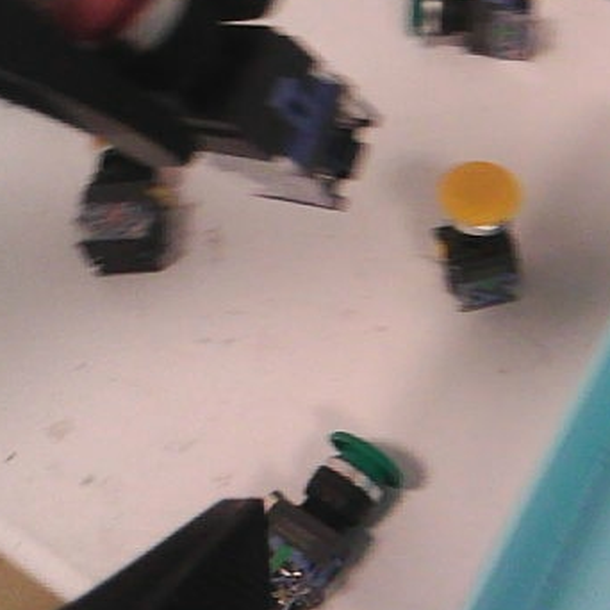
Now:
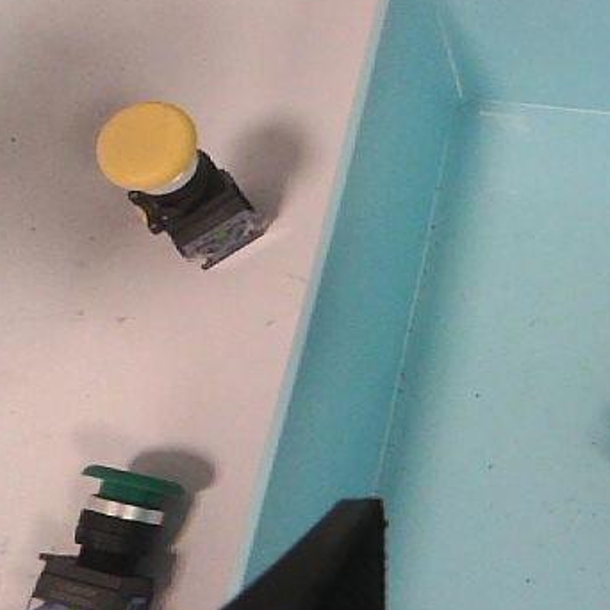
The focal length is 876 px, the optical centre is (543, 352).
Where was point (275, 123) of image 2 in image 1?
[549, 218]
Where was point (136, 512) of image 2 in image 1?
[365, 482]
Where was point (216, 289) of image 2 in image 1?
[464, 330]
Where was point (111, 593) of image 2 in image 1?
[325, 543]
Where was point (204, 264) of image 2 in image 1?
[464, 307]
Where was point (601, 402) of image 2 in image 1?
out of view
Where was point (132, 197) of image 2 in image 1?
[441, 231]
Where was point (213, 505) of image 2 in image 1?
[413, 507]
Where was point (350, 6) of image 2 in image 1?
out of view
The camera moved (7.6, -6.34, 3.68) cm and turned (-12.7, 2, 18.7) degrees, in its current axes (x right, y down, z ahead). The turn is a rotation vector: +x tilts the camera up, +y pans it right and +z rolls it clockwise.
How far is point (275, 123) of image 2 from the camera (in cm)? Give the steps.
In image 1: (549, 218)
Lens distortion: small
With the camera's turn undone = (549, 218) rotated by (12.7, -2, -18.7) degrees = (439, 23)
Disparity in x = 439 − 275 = 164 px
Pixels from centre = 439 − 543 = -104 px
Depth = (focal length × move right − pixels from centre × move ahead) / disparity = (876 × 7.6 − (-104) × 3.68) / 164 = (6657.6 − (-382.72)) / 164 = 7040.32 / 164 = 42.9 cm
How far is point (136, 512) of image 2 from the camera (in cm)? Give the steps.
In image 1: (365, 482)
Lens distortion: small
With the camera's turn undone = (365, 482) rotated by (12.7, -2, -18.7) degrees = (356, 345)
Disparity in x = 356 − 136 = 220 px
Pixels from centre = 356 − 543 = -187 px
Depth = (focal length × move right − pixels from centre × move ahead) / disparity = (876 × 7.6 − (-187) × 3.68) / 220 = (6657.6 − (-688.16)) / 220 = 7345.76 / 220 = 33.4 cm
